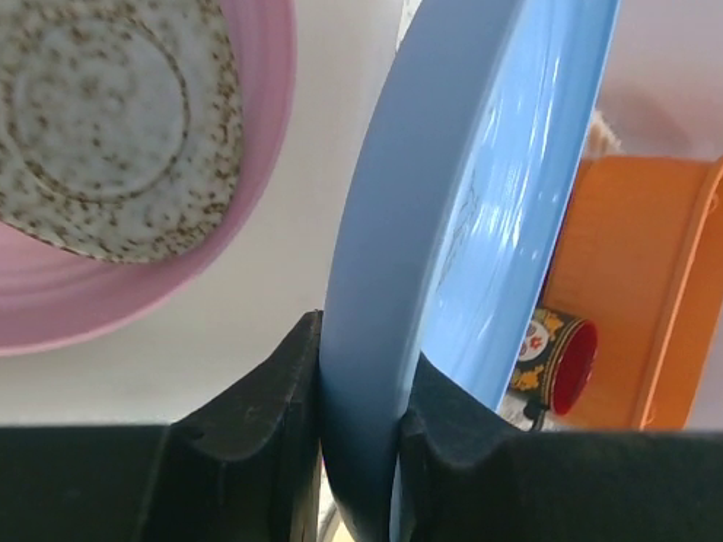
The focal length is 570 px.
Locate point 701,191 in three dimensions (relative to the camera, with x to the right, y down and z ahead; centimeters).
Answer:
(35.8, -8.4, 59.7)

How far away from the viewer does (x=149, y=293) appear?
8.20 inches

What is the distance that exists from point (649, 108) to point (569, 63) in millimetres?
570

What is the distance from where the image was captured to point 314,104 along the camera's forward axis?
0.833ft

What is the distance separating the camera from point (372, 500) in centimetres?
9.7

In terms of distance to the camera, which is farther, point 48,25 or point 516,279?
point 516,279

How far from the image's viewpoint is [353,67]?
25.3 centimetres

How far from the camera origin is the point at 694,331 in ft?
2.675

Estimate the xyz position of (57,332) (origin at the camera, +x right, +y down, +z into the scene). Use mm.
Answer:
(-100, 20, 187)

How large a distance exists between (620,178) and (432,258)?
66.6cm

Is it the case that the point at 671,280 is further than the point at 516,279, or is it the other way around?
the point at 671,280

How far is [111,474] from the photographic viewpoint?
0.032 meters

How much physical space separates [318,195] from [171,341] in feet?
0.302

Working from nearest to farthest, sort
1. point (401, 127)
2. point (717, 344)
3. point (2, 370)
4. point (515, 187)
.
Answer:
point (401, 127)
point (2, 370)
point (515, 187)
point (717, 344)

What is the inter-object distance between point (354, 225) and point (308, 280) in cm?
18.8

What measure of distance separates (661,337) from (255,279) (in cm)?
51.0

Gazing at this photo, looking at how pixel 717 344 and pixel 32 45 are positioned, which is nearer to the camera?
pixel 32 45

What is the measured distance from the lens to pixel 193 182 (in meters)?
0.225

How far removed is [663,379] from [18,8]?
0.890m

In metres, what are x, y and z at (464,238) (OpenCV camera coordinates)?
(0.039, -0.012, 0.215)

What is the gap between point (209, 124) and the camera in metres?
0.221

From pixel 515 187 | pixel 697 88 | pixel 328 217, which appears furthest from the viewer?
pixel 697 88

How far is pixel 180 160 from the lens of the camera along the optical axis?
221 mm
